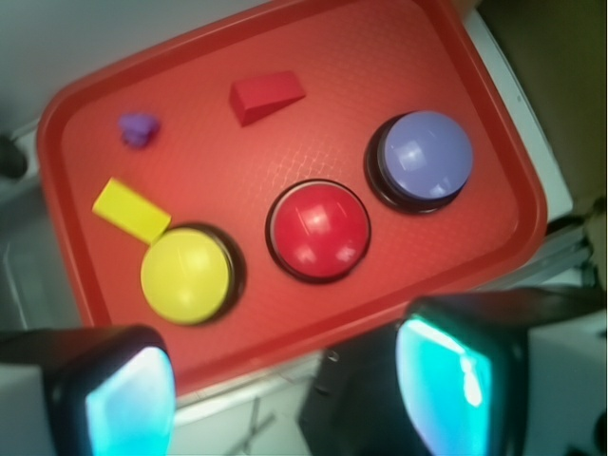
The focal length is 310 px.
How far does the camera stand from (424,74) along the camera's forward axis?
0.28 metres

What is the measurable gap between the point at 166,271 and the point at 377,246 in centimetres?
17.3

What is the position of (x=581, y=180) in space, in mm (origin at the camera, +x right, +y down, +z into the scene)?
(271, -49, 264)

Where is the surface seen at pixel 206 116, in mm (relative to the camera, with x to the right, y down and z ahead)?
(-75, -106, 284)

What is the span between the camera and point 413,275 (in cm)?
26.6

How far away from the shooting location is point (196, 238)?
242mm

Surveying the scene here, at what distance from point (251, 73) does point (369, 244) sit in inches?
7.42

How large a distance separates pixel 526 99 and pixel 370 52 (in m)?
0.16

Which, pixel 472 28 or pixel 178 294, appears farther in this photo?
pixel 472 28

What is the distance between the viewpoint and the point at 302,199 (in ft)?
0.79

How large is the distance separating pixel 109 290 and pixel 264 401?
16.9cm

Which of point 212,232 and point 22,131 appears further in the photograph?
point 22,131

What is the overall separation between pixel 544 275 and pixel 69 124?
18.35 inches

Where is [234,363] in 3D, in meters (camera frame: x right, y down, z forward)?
(-0.045, 0.109, 0.259)

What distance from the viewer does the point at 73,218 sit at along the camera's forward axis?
0.28 m

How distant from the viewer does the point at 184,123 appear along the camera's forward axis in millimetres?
284

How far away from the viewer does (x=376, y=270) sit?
267mm

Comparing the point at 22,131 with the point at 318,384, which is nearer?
the point at 318,384

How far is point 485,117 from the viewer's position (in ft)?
0.89

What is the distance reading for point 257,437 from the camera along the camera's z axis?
0.27 m

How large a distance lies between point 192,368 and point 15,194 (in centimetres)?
25.0
